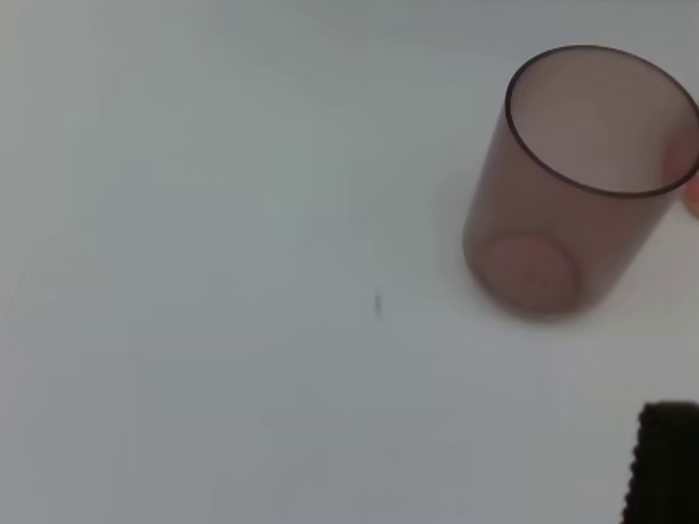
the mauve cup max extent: 4.5 inches
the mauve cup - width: 2.7 inches
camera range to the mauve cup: 16.2 inches
